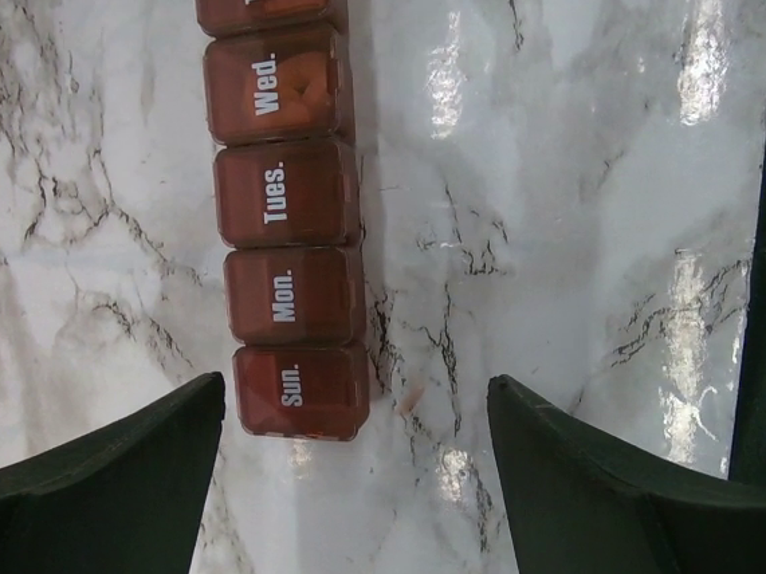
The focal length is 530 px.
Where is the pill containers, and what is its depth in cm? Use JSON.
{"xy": [287, 262], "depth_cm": 14.7}
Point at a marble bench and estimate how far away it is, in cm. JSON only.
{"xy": [577, 196], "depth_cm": 14.4}
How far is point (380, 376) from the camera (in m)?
0.170
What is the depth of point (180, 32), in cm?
17.0
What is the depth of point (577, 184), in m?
0.143
